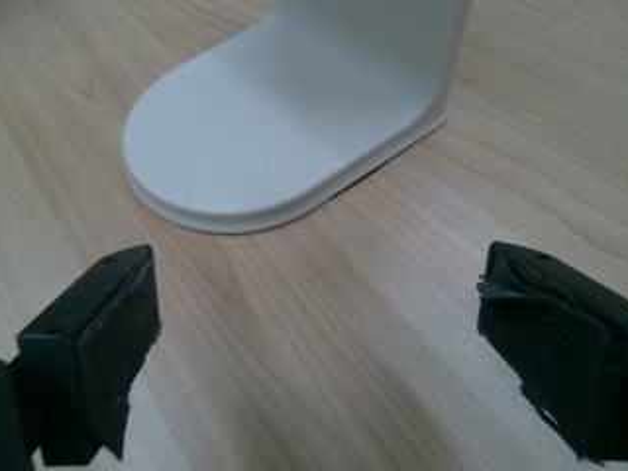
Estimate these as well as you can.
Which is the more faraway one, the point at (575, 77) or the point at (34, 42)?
The point at (34, 42)
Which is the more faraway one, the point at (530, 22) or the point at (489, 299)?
The point at (530, 22)
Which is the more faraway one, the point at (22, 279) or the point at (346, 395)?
The point at (22, 279)
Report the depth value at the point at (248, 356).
13.3 cm
